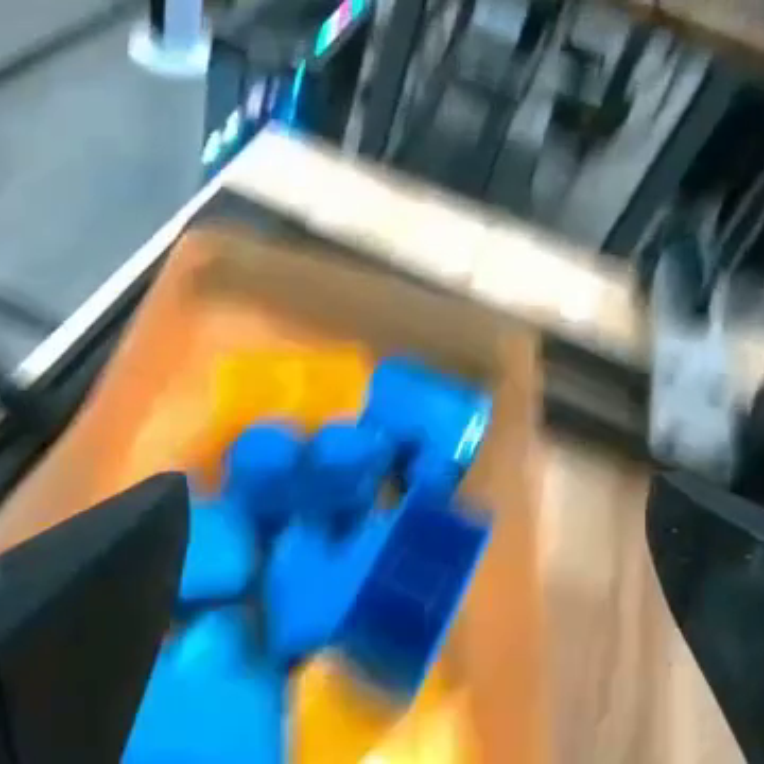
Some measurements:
Edge to edge, the small blue block at column 264, row 453 spans 3 cm.
The distance from the camera to the small blue block at column 264, row 453 is 27 cm.
End to end, the small blue block at column 264, row 453 spans about 4 cm.
